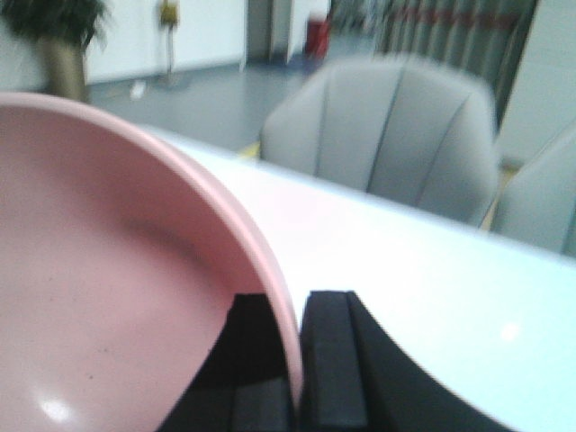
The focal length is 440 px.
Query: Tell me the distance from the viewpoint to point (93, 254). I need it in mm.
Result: 148 millimetres
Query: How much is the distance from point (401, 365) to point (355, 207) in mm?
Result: 583 millimetres
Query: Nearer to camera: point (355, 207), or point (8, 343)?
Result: point (8, 343)
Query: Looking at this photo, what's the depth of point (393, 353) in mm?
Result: 86 millimetres
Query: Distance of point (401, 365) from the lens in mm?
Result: 82 millimetres
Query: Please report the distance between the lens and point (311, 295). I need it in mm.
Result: 110 millimetres
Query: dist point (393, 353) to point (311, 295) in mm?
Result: 28 millimetres
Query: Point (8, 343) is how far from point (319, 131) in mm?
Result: 820 millimetres
